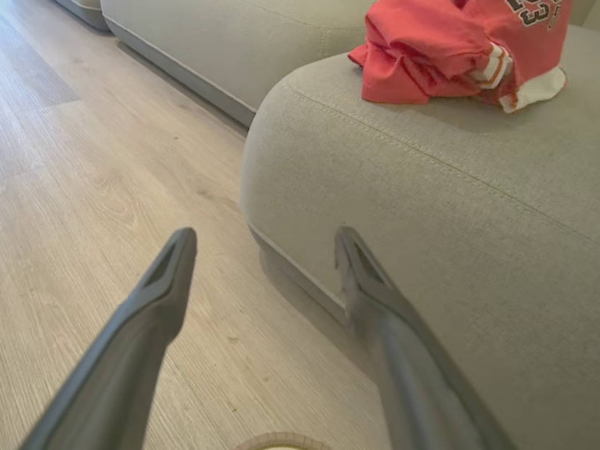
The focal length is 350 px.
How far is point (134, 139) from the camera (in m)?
0.908
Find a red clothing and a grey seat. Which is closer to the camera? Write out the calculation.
Red clothing: pixel (426, 57), depth ≈ 33.1 cm
Grey seat: pixel (498, 186), depth ≈ 29.4 cm
Comparison: 29.4 < 33.1
Answer: grey seat
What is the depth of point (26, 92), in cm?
105.2
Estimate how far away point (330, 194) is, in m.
0.396
